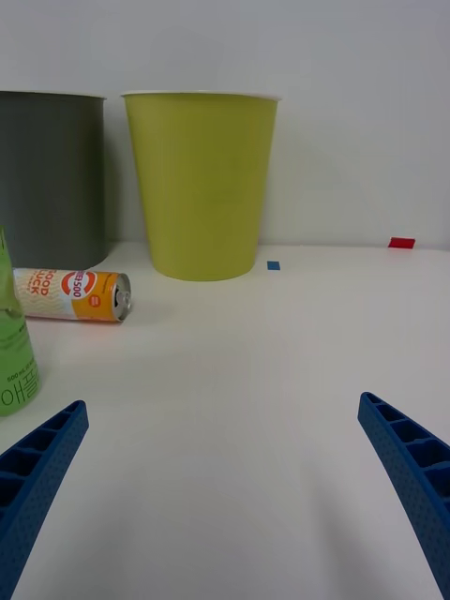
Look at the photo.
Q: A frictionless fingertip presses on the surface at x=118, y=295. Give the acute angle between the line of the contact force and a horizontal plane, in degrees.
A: 1°
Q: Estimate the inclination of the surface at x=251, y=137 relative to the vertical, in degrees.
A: 8°
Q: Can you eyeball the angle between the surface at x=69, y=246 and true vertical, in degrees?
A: 5°
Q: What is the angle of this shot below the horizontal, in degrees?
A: 26°
